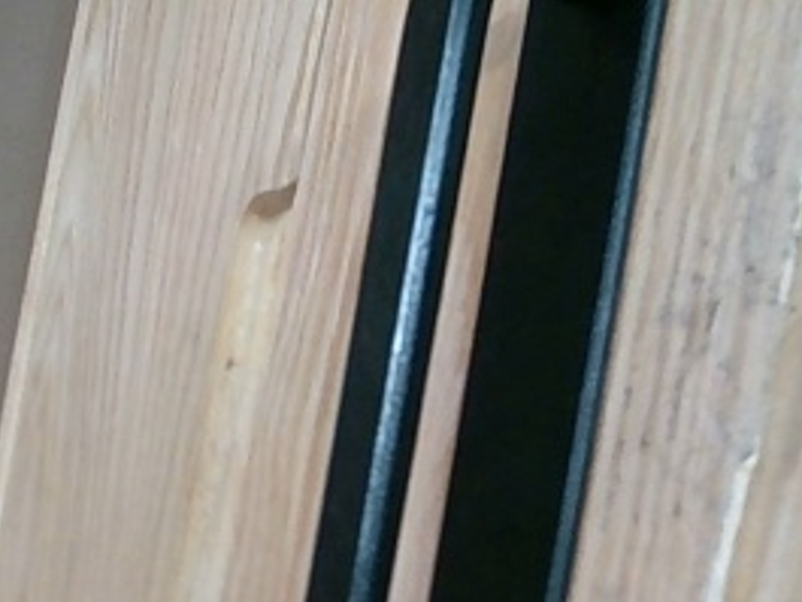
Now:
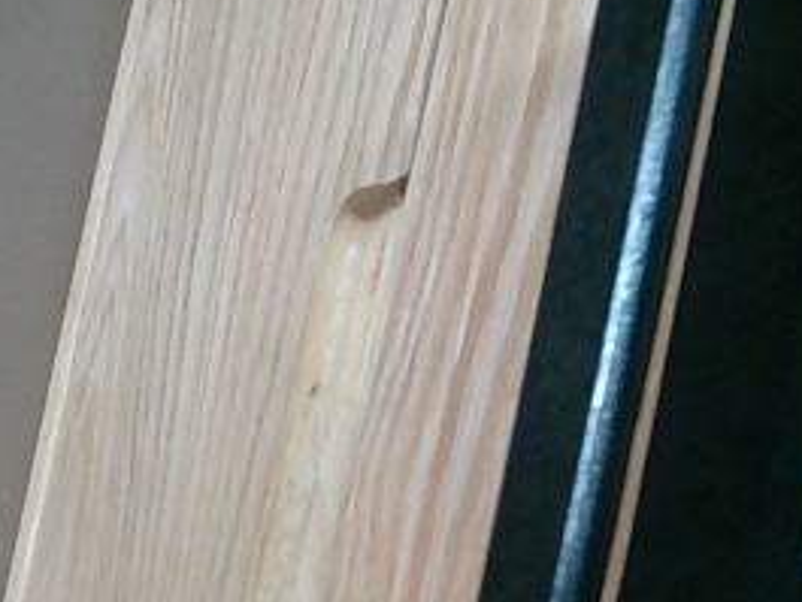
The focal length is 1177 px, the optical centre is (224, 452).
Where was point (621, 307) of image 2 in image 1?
[412, 279]
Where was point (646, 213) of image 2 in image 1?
[428, 210]
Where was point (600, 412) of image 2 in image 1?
[399, 356]
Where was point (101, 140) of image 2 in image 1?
[48, 153]
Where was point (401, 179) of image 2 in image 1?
[291, 185]
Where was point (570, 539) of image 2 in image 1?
[380, 450]
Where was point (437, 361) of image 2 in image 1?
[319, 333]
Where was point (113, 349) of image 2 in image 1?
[63, 338]
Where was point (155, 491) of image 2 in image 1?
[101, 458]
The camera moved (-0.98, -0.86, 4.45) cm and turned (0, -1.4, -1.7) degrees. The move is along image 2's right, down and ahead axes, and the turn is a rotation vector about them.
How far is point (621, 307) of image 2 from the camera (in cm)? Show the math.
Same point in image 1: (412, 279)
Lens distortion: small
Without the rotation = (412, 279) rotated by (0, 1.4, 1.7) degrees = (447, 284)
Disparity in x = 447 − 621 = -174 px
Pixels from centre = 447 − 224 = 223 px
Depth = (focal length × move right − pixels from centre × move ahead) ÷ disparity = (1177 × (-0.98) − 223 × 4.45) ÷ (-174) = (-1153.46 − 992.35) ÷ (-174) = -2145.81 ÷ (-174) = 12.3 cm
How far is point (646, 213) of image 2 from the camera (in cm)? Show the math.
Same point in image 1: (428, 210)
Lens distortion: small
Without the rotation = (428, 210) rotated by (0, 1.4, 1.7) degrees = (465, 215)
Disparity in x = 465 − 646 = -181 px
Pixels from centre = 465 − 224 = 241 px
Depth = (focal length × move right − pixels from centre × move ahead) ÷ disparity = (1177 × (-0.98) − 241 × 4.45) ÷ (-181) = (-1153.46 − 1072.45) ÷ (-181) = -2225.91 ÷ (-181) = 12.3 cm
